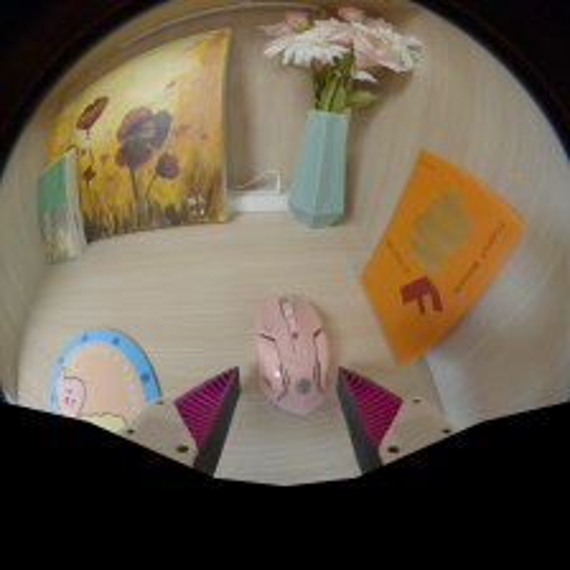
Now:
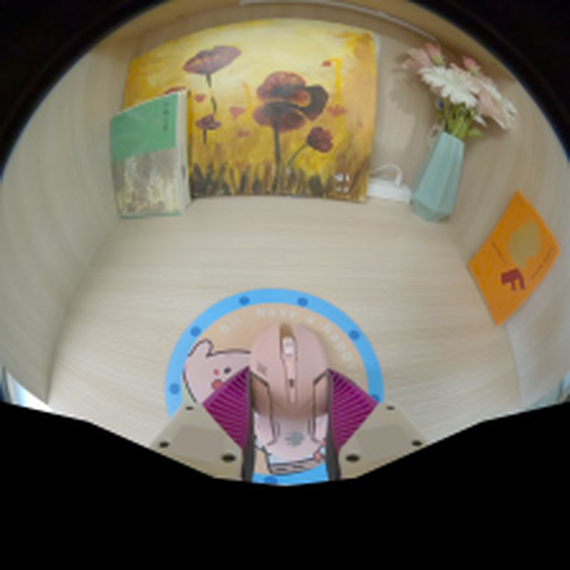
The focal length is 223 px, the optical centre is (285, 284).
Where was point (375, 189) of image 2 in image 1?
[247, 203]
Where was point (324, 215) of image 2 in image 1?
[175, 244]
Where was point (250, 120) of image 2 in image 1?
[113, 164]
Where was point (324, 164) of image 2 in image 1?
[175, 190]
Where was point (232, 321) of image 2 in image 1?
[77, 355]
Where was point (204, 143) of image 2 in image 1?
[87, 193]
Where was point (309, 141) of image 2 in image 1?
[158, 171]
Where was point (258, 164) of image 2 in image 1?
[123, 204]
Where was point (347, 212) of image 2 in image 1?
[201, 237]
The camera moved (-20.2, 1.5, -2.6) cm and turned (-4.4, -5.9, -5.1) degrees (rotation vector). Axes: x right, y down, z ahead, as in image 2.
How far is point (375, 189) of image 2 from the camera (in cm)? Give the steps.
Same point in image 1: (247, 203)
Lens distortion: too large to triangulate
Depth by eye: about 40.8 cm
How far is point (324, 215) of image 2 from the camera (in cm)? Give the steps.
Same point in image 1: (175, 244)
Lens distortion: too large to triangulate
Depth by eye: about 36.2 cm
